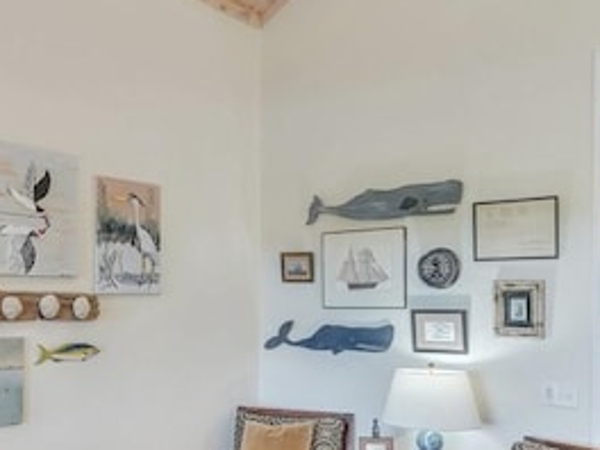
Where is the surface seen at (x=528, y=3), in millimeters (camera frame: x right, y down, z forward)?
(1140, -1108, 3881)

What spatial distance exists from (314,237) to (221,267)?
1.98 ft

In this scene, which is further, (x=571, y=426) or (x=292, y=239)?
(x=292, y=239)

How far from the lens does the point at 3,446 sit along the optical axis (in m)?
3.04

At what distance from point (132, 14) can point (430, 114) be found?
5.64 feet

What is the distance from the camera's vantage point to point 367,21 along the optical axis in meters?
4.41

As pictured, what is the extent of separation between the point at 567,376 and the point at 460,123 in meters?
1.42

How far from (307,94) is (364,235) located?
3.28ft

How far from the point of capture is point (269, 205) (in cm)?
466

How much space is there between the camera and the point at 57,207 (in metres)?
3.36

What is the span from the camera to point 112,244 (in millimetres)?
3624

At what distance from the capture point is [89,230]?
352 centimetres

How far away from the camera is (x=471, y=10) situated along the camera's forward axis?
13.3 ft

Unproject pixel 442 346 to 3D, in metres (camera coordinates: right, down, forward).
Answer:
(0.76, 0.67, 3.91)

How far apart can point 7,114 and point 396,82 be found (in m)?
2.17

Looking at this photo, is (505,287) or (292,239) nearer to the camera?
(505,287)

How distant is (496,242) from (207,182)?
1682 mm

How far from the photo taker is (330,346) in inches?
167

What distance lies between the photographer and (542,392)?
3.60 metres

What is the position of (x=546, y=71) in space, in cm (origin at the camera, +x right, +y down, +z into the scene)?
(121, -75, 378)

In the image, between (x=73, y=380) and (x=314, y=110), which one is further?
(x=314, y=110)
